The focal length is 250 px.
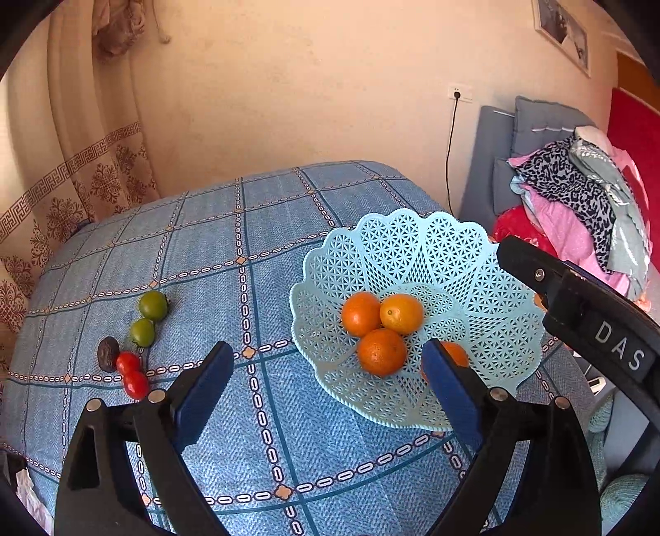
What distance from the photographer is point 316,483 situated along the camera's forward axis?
0.454ft

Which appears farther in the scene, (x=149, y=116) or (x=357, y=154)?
(x=357, y=154)

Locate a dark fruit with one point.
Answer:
(108, 352)

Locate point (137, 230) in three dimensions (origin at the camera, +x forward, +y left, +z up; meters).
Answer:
(0.368, 0.349, 0.078)

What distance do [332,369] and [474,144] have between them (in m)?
1.566

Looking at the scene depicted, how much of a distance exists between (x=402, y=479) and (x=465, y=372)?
0.413ft

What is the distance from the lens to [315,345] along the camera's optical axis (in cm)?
18.3

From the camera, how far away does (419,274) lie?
0.265 m

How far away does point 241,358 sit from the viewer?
0.705ft

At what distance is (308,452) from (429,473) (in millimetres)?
94

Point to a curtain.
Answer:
(61,198)

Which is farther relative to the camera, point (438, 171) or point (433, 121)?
point (438, 171)

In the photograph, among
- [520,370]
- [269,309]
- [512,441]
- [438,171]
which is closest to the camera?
[512,441]

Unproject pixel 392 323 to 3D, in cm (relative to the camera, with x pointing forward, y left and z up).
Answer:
(19.6, -5.2, -4.0)

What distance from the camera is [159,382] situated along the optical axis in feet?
0.620

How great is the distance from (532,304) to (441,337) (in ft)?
0.302

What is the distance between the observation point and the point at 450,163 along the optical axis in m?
1.253

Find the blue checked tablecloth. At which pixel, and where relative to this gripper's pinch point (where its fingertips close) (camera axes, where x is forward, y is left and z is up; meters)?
(205, 246), offset (0.196, 0.170, 0.071)

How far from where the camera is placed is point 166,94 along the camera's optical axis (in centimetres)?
70.1

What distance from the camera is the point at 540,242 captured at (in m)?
0.929

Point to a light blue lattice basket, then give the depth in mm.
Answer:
[412, 246], 269 mm
